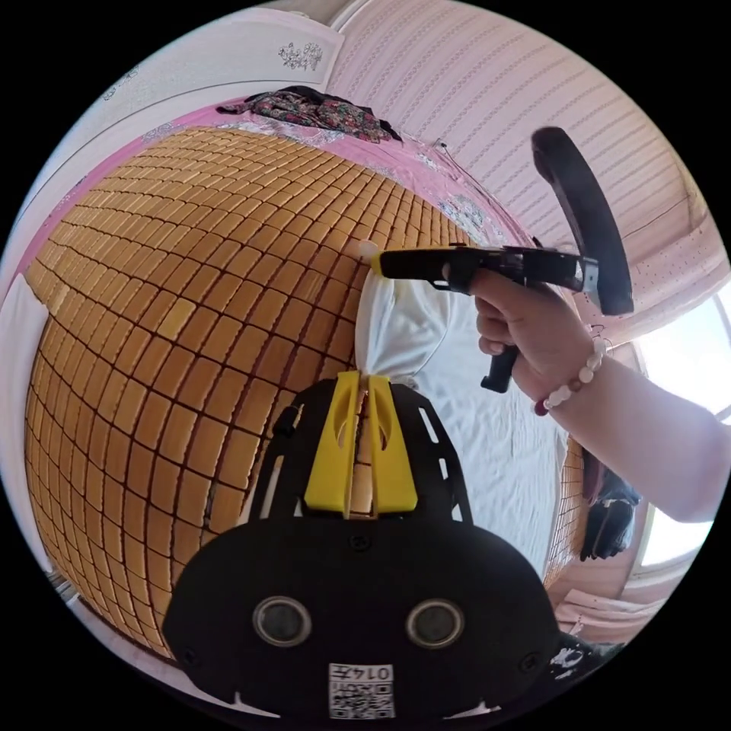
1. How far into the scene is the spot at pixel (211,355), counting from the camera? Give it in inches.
5.3 inches
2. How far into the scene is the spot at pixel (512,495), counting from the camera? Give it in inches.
9.7 inches
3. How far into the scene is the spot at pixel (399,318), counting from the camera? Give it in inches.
8.4 inches
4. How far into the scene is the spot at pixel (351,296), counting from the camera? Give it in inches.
8.2 inches
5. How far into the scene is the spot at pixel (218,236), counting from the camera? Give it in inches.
6.2 inches
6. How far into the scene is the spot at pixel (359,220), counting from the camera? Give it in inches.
10.0 inches
